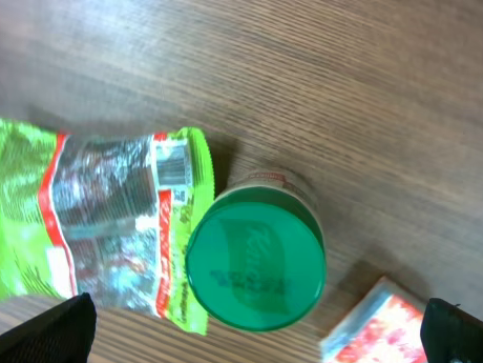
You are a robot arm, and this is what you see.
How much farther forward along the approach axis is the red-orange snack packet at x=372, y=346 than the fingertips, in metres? 0.09 metres.
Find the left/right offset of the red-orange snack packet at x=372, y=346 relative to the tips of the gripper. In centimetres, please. Right 7 centimetres.
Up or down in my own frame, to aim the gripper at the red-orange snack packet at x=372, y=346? Down.
